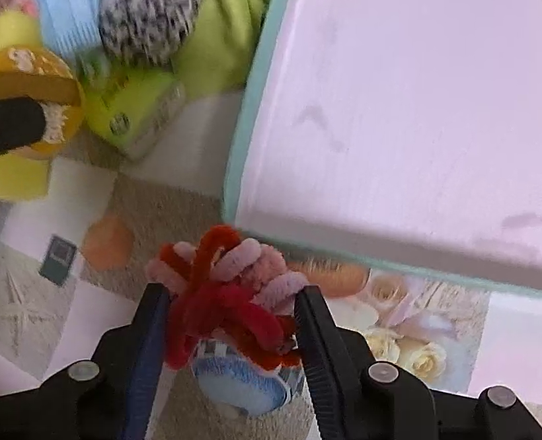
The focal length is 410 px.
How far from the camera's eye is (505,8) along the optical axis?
0.665 feet

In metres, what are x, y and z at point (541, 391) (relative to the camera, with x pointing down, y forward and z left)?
(0.085, 0.153, -0.134)

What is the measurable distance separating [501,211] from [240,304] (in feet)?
0.456

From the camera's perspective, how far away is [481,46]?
0.650 feet

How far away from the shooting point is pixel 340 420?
0.072 metres

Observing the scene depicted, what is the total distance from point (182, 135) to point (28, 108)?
0.094m

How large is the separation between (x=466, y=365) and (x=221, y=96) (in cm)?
18.5

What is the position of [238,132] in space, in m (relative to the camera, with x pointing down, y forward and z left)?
(-0.038, 0.173, 0.014)

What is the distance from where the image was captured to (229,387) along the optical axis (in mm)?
174

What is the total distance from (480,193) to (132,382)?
0.173 meters

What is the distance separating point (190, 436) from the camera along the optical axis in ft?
0.549

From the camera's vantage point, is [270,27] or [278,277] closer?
[278,277]

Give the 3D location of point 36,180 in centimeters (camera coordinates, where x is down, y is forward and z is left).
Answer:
(-2.0, 19.6, 12.9)

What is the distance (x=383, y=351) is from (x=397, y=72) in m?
0.141

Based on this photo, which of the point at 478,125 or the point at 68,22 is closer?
the point at 68,22

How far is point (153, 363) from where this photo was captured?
0.297ft

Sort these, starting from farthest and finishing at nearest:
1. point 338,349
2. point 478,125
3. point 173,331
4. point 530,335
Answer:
1. point 478,125
2. point 530,335
3. point 173,331
4. point 338,349

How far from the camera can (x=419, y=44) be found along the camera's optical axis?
203 millimetres

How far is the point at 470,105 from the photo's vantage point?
19.0 cm

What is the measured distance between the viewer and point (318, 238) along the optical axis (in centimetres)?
18.5

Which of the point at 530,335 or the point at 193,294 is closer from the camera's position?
the point at 193,294

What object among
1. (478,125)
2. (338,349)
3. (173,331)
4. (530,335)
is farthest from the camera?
(478,125)

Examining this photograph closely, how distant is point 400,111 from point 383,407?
157 millimetres
